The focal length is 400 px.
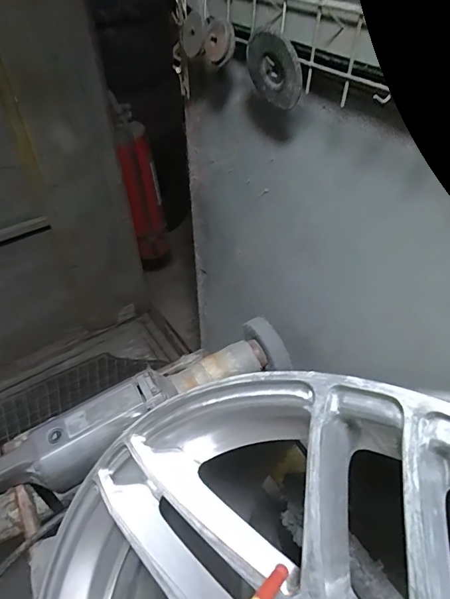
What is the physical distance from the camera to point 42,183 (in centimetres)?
130.1

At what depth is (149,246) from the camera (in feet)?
4.889

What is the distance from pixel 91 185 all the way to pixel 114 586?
1.233 metres

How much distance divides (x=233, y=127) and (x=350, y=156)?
0.227 metres

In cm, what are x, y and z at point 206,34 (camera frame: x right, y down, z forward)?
(-2.6, -37.1, 56.2)

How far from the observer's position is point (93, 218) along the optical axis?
1415mm

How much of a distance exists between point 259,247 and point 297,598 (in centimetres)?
56.6

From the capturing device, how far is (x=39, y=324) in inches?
55.69

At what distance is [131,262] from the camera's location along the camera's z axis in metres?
1.570

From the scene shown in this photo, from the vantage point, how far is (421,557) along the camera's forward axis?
0.209m

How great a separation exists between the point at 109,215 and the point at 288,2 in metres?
1.097

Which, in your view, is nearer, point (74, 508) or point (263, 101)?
point (74, 508)

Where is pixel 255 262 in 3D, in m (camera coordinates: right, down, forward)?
(0.059, -0.072, 0.781)

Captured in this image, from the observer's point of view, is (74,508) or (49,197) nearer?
(74,508)

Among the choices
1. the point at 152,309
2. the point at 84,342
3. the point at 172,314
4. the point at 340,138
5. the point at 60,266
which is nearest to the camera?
the point at 340,138

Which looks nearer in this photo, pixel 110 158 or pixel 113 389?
pixel 113 389

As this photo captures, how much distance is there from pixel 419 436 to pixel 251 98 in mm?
551

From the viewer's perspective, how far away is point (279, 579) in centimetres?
28.1

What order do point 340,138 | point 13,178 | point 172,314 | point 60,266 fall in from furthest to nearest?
point 172,314 → point 60,266 → point 13,178 → point 340,138

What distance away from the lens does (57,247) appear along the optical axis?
4.447 feet

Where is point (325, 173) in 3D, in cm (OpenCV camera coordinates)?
(14.3, -17.9, 57.2)

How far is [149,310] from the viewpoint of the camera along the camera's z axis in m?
1.718

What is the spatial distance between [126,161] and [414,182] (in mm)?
1094
